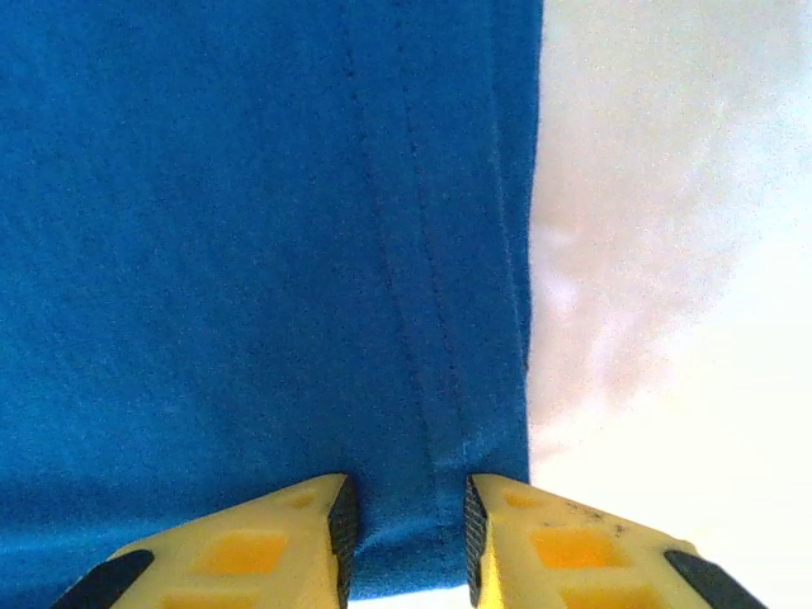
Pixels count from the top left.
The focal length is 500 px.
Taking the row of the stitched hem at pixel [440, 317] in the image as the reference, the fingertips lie below it.
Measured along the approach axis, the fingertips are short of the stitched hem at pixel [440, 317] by 0.7 centimeters.
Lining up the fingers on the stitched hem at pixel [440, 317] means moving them 0.5 centimeters right and 3.4 centimeters up.
